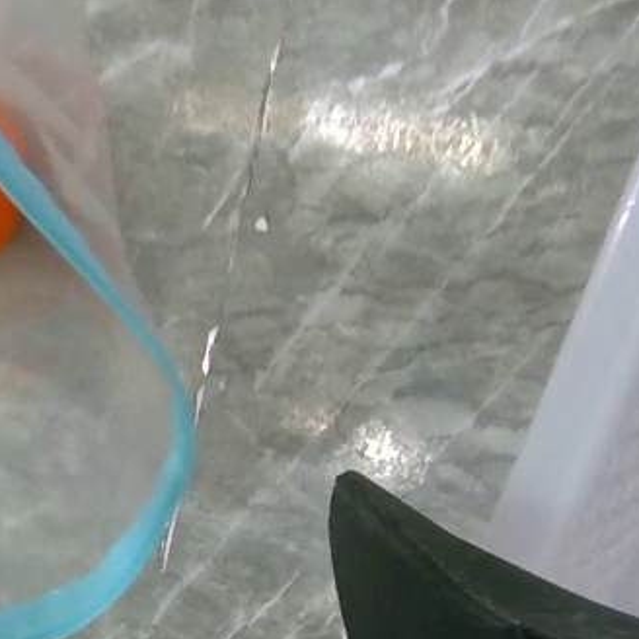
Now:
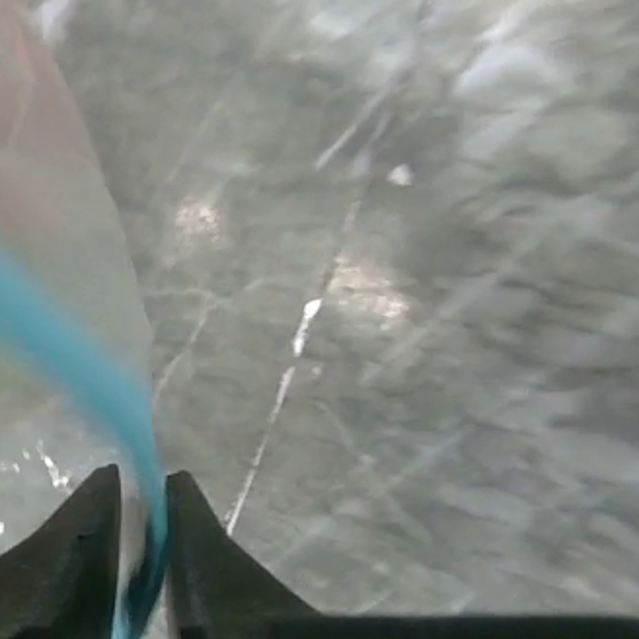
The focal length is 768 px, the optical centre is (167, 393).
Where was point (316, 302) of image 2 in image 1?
[215, 329]
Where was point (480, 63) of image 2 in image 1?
[301, 139]
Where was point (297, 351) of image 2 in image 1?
[205, 371]
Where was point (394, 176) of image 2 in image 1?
[257, 226]
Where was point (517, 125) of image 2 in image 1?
[332, 178]
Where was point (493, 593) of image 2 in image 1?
hidden
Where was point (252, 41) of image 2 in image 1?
[151, 145]
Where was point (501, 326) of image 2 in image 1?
[347, 325]
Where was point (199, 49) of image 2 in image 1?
[116, 155]
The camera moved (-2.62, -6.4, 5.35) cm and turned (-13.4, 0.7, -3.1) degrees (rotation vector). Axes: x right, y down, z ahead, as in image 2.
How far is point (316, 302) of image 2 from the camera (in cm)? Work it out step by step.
In image 1: (215, 329)
Lens distortion: small
Corrected for the turn = (215, 329) rotated by (13.4, -0.7, 3.1) degrees = (216, 144)
Parallax in y = 144 - 302 = -158 px
Pixels from centre = 144 - 393 = -249 px
Depth = (focal length * move down - pixels from centre * move ahead) / parallax = (768 * (-6.4) - (-249) * 5.35) / (-158) = (-4915.2 - (-1332.15)) / (-158) = -3583.05 / (-158) = 22.7 cm
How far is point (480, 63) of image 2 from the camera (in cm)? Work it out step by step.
In image 1: (301, 139)
Lens distortion: small
Corrected for the turn = (301, 139) rotated by (13.4, -0.7, 3.1) degrees = (326, -72)
Parallax in x = 326 - 480 = -154 px
Pixels from centre = 326 - 167 = 159 px
Depth = (focal length * move right - pixels from centre * move ahead) / parallax = (768 * (-2.62) - 159 * 5.35) / (-154) = (-2012.16 - 850.65) / (-154) = -2862.81 / (-154) = 18.6 cm
